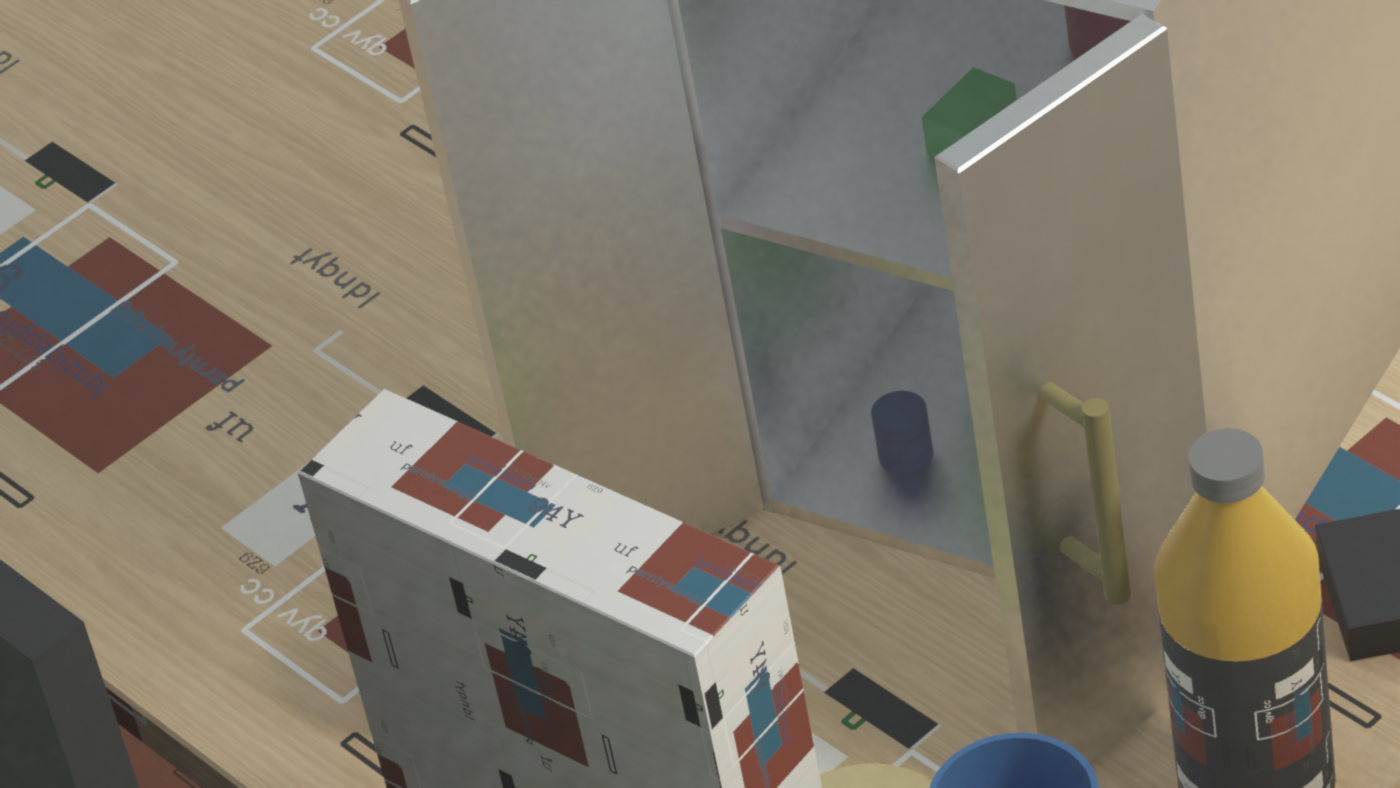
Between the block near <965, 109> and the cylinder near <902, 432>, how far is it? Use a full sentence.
The vector from the cylinder near <902, 432> to the block near <965, 109> has a length of 18 cm.
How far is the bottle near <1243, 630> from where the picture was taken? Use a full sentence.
Judging by eye, the bottle near <1243, 630> is 198 cm from the camera.
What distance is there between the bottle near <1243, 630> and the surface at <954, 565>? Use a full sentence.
The vector from the bottle near <1243, 630> to the surface at <954, 565> has a length of 27 cm.
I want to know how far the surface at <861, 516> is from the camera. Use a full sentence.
The range from the camera to the surface at <861, 516> is 226 cm.
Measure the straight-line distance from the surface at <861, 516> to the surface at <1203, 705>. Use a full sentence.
As the crow flies, the surface at <861, 516> to the surface at <1203, 705> is 28 cm.
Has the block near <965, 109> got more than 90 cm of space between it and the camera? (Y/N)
Y
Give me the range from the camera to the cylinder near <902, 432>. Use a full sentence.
The z-distance from the camera to the cylinder near <902, 432> is 225 cm.
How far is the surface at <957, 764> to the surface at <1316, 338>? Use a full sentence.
From the surface at <957, 764> to the surface at <1316, 338> it is 30 cm.
